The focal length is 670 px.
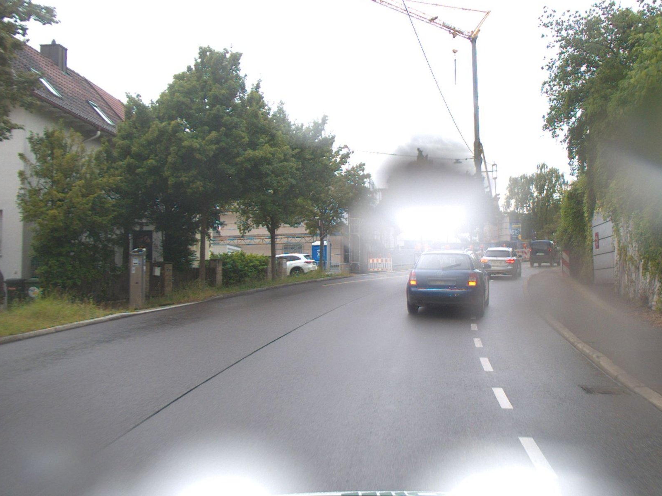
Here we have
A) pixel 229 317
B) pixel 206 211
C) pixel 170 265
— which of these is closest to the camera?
pixel 229 317

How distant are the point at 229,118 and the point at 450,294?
9839 millimetres

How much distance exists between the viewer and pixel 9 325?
1196cm

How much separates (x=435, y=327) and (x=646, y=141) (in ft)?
16.4

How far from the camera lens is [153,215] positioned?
2338 cm

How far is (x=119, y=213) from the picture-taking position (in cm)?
2087

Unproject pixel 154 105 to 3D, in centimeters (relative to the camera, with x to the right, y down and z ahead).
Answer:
(-593, -457, 2268)

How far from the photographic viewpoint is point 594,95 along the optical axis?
18.3 metres

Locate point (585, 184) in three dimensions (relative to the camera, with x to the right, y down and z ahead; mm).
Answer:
(9293, -2221, 24059)

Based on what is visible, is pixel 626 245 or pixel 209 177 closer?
pixel 626 245

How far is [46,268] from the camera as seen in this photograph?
785 inches

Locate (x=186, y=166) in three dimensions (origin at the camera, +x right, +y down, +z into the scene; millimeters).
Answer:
(-5081, -2744, 23778)

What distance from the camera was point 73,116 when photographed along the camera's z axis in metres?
22.6

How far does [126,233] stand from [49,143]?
4.61 metres

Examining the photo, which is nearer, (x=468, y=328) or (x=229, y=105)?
(x=468, y=328)

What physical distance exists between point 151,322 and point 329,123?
1740cm

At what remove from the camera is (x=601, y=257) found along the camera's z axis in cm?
2207

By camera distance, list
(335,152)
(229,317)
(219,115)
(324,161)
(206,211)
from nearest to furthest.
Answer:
(229,317), (219,115), (206,211), (324,161), (335,152)

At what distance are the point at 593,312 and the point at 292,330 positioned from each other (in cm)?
692

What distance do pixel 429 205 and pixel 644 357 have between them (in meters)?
40.9

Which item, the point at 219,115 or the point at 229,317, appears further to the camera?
the point at 219,115

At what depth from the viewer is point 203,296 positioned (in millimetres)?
20311

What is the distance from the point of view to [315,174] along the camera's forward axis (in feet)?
95.1
